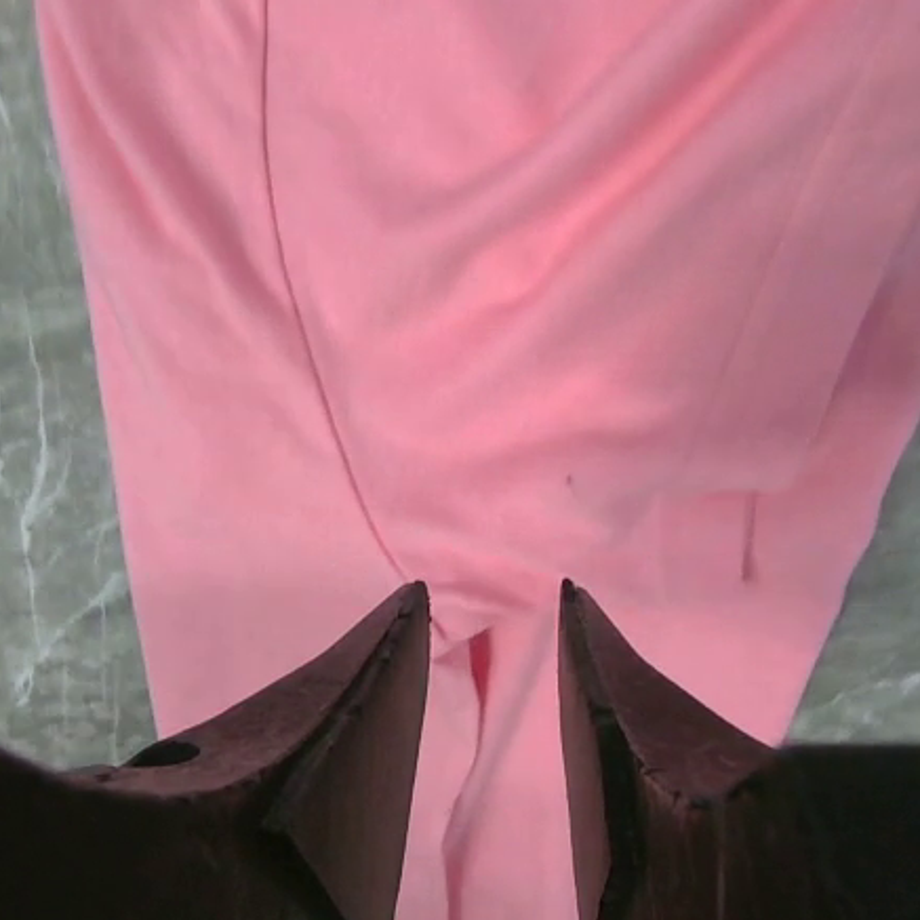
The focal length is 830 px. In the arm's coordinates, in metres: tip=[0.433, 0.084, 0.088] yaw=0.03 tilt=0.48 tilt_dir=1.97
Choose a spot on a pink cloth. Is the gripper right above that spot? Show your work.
Pink cloth: at (491, 300)
Spot straight below the gripper: (555, 453)
Offset right in the picture ≈ -0.016 m
Offset up in the picture ≈ 0.039 m
Picture right, in the arm's axes = (cos(yaw), sin(yaw)) = (cos(0.03), sin(0.03)) = (1.000, 0.030)
Picture up, in the arm's axes = (-sin(yaw), cos(yaw)) = (-0.030, 1.000)
Move = offset right × picture right + offset up × picture up = -0.016 × (1.000, 0.030) + 0.039 × (-0.030, 1.000) = (-0.017, 0.039) m
Goal = tip + move = (0.433, 0.084) + (-0.017, 0.039) = (0.416, 0.123) m
Length of the move = √((-0.017)² + 0.039²) = 0.043 m
Lined up (within 0.02 m)? 0.043 ≥ 0.02, so no
